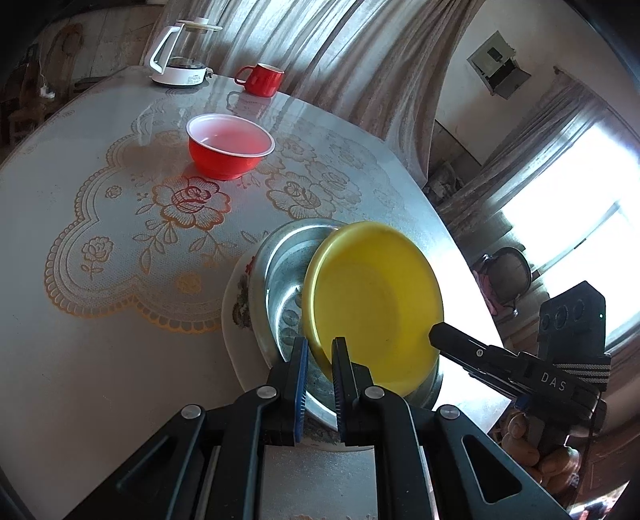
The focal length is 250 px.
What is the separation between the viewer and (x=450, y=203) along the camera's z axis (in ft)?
7.022

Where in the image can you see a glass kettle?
(182, 54)

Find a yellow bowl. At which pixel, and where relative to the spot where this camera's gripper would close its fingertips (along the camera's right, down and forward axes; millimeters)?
(374,302), offset (44, -16, 57)

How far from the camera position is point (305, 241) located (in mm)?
187

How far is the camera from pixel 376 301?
18.8cm

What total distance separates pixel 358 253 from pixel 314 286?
0.212ft

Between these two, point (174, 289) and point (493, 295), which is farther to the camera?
point (493, 295)

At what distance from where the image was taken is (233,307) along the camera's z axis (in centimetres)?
15.2

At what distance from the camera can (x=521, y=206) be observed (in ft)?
5.456

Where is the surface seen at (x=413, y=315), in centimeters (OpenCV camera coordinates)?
(7.6, 2.9, 18.4)

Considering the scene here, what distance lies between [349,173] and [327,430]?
461 millimetres

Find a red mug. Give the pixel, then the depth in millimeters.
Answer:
(262, 80), 466 millimeters

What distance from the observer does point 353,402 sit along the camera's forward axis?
0.075m

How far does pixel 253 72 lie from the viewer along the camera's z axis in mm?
450

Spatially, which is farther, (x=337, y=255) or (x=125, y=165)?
(x=125, y=165)

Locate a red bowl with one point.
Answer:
(230, 146)

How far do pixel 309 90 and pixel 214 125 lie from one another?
1.597 metres

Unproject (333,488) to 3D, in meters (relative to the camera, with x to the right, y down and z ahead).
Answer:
(0.013, 0.172, 0.146)

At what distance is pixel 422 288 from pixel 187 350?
0.187m

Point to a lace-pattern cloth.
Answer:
[120,248]

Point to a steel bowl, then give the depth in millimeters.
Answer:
[286, 280], 182 millimeters

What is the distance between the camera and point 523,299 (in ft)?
5.224

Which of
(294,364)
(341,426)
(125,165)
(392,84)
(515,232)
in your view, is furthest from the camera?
(515,232)
